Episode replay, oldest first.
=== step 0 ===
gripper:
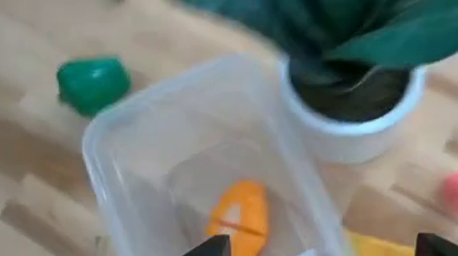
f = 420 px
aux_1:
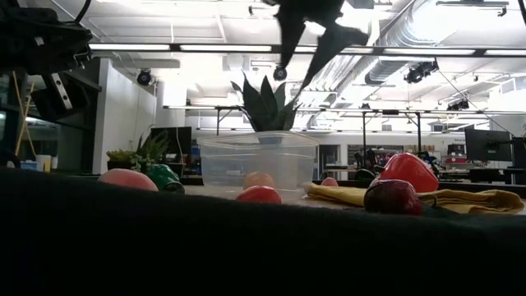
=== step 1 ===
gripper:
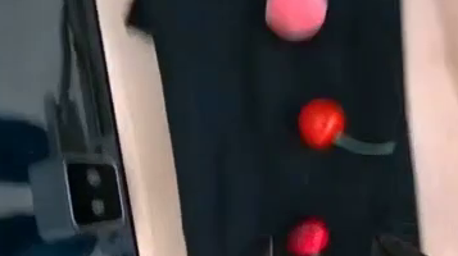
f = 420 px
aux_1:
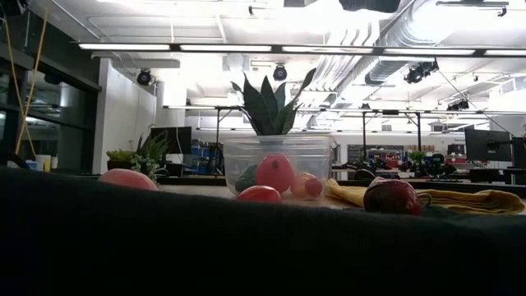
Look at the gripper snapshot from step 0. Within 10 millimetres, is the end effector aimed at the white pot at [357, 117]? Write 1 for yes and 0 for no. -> 0
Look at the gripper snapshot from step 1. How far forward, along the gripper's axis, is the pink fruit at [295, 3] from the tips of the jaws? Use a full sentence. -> The gripper's remaining advance to be level with the pink fruit at [295, 3] is 151 millimetres.
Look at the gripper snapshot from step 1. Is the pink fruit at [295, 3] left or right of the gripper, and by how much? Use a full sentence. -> For the fingers to line up with the pink fruit at [295, 3], the hand should shift 7 millimetres left.
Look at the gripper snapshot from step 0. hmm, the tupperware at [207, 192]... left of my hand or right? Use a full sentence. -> In the photo, the tupperware at [207, 192] is found to the left of the gripper.
